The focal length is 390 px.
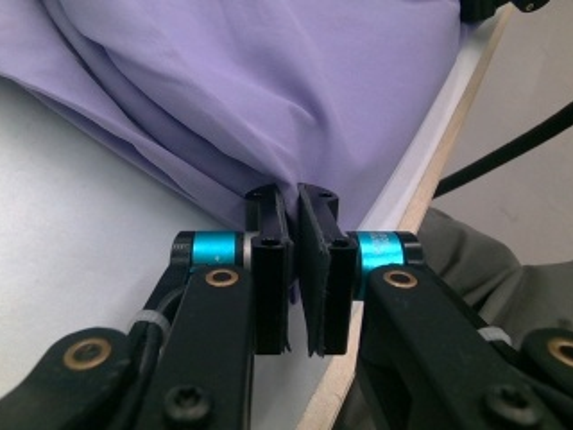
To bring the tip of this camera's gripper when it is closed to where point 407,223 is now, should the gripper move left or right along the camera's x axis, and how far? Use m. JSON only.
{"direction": "right", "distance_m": 0.042}

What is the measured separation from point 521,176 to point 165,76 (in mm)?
1201

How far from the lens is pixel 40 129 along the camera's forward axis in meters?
0.12

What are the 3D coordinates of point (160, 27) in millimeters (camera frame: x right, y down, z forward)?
(-35, -51, 104)

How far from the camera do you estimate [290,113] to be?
0.11 m

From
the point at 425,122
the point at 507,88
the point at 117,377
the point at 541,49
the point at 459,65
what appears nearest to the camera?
the point at 117,377

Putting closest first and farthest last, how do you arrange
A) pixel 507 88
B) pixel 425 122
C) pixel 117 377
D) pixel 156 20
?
pixel 117 377
pixel 156 20
pixel 425 122
pixel 507 88

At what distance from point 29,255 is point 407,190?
0.12 metres

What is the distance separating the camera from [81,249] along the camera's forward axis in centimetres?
10.3

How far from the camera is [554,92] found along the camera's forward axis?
1.31m

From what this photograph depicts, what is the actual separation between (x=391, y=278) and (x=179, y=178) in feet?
0.20

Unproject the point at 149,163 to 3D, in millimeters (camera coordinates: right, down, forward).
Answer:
(-39, -14, 106)

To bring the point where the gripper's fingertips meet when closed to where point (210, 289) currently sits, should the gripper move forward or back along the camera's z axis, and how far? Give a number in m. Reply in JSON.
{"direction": "back", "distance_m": 0.045}

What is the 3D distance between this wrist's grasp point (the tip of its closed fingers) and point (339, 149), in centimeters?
2.6

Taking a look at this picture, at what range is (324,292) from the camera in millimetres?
78

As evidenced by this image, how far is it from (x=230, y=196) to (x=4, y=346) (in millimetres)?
66

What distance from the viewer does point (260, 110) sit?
0.11 m

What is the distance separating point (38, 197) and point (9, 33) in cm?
4.8

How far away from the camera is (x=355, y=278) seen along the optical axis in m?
0.08

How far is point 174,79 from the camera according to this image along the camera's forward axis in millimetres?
99

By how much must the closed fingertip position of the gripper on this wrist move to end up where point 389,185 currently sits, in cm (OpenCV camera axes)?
(3.5, -1.2, 2.8)

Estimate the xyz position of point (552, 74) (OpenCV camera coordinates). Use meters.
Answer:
(0.879, -0.467, 1.360)

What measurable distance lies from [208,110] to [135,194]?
0.04 m

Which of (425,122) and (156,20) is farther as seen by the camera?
(425,122)

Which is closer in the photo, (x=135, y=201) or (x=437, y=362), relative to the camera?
(x=437, y=362)

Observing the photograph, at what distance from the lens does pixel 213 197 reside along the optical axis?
0.10 metres

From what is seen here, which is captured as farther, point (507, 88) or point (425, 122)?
point (507, 88)
